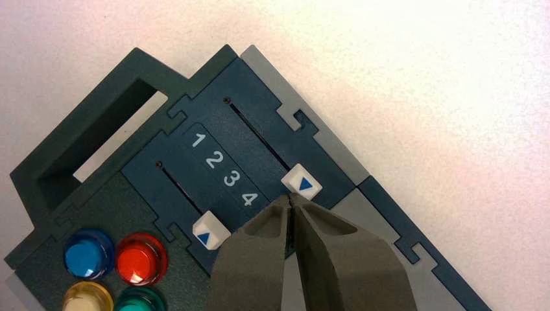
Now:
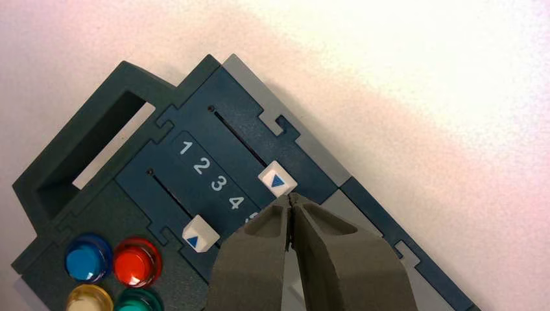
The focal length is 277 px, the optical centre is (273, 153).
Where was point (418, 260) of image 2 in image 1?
[435, 264]
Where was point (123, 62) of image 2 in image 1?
[136, 49]
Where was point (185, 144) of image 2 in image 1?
[198, 137]
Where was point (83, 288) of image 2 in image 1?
[82, 286]
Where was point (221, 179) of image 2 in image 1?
[234, 173]
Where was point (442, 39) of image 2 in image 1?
[455, 43]
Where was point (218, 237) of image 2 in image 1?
[229, 234]
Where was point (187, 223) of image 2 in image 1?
[196, 219]
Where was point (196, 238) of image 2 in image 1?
[207, 234]
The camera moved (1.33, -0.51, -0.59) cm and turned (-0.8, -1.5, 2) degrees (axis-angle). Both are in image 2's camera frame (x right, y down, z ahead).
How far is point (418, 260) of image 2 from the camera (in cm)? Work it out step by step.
Match in image 1: (435, 264)
Lens distortion: small
Corrected for the turn = (435, 264) rotated by (0.8, 1.5, -2) degrees = (448, 255)
Disparity in x = 448 - 418 = 30 px
Pixels from centre = 448 - 273 = 175 px
Depth = (focal length * move right - pixels from centre * move ahead) / disparity = (277 * 1.33 - 175 * (-0.59)) / 30 = (368.41 - (-103.25)) / 30 = 471.66 / 30 = 15.7 cm
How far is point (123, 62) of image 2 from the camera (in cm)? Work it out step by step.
Match in image 1: (136, 49)
Lens distortion: small
Corrected for the turn = (136, 49) rotated by (0.8, 1.5, -2) degrees = (141, 51)
Disparity in x = 141 - 123 = 18 px
Pixels from centre = 141 - 273 = -132 px
Depth = (focal length * move right - pixels from centre * move ahead) / disparity = (277 * 1.33 - (-132) * (-0.59)) / 18 = (368.41 - 77.88) / 18 = 290.53 / 18 = 16.1 cm
